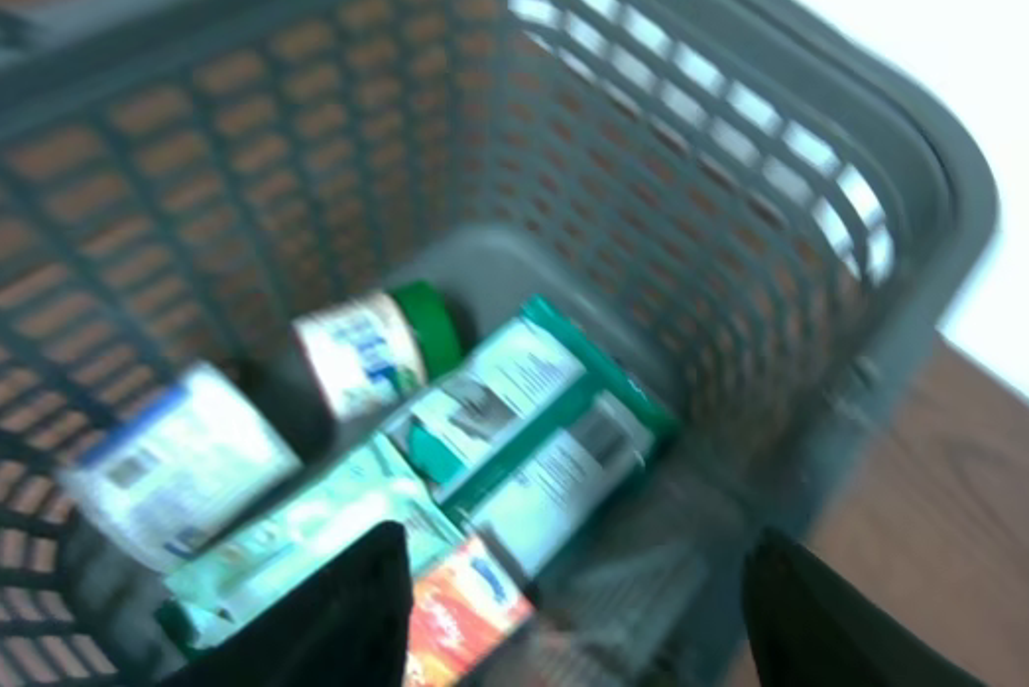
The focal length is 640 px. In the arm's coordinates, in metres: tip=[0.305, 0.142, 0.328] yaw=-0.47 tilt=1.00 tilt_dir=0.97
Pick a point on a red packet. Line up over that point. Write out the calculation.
Red packet: at (473, 607)
Where the gripper would land: (458, 664)
Error right in the picture: about 0.005 m
Error up in the picture: about 0.028 m
Picture right, in the arm's axes = (cos(yaw), sin(yaw)) = (cos(-0.47), sin(-0.47)) = (0.892, -0.453)
Picture up, in the arm's axes = (-sin(yaw), cos(yaw)) = (0.453, 0.892)
Move = error right * picture right + error up * picture up = 0.005 * (0.892, -0.453) + 0.028 * (0.453, 0.892) = (0.017, 0.023) m
Goal = tip + move = (0.305, 0.142) + (0.017, 0.023) = (0.322, 0.165) m
Distance to move = sqrt(0.017^2 + 0.023^2) = 0.029 m
Lined up to begin with (within 0.02 m)? 0.029 >= 0.02, so no
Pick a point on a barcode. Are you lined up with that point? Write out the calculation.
Barcode: at (599, 432)
Where the gripper would land: (458, 664)
Error right in the picture: about 0.079 m
Error up in the picture: about 0.142 m
Picture right, in the arm's axes = (cos(yaw), sin(yaw)) = (cos(-0.47), sin(-0.47)) = (0.892, -0.453)
Picture up, in the arm's axes = (-sin(yaw), cos(yaw)) = (0.453, 0.892)
Move = error right * picture right + error up * picture up = 0.079 * (0.892, -0.453) + 0.142 * (0.453, 0.892) = (0.135, 0.091) m
Goal = tip + move = (0.305, 0.142) + (0.135, 0.091) = (0.440, 0.233) m
Distance to move = sqrt(0.135^2 + 0.091^2) = 0.163 m
Lined up (within 0.02 m)? 0.163 >= 0.02, so no
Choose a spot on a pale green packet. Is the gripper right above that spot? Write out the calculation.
Pale green packet: at (227, 585)
Where the gripper would land: (458, 664)
Error right in the picture: about -0.123 m
Error up in the picture: about 0.034 m
Picture right, in the arm's axes = (cos(yaw), sin(yaw)) = (cos(-0.47), sin(-0.47)) = (0.892, -0.453)
Picture up, in the arm's axes = (-sin(yaw), cos(yaw)) = (0.453, 0.892)
Move = error right * picture right + error up * picture up = -0.123 * (0.892, -0.453) + 0.034 * (0.453, 0.892) = (-0.094, 0.086) m
Goal = tip + move = (0.305, 0.142) + (-0.094, 0.086) = (0.211, 0.228) m
Distance to move = sqrt((-0.094)^2 + 0.086^2) = 0.127 m
Lined up (within 0.02 m)? 0.127 >= 0.02, so no
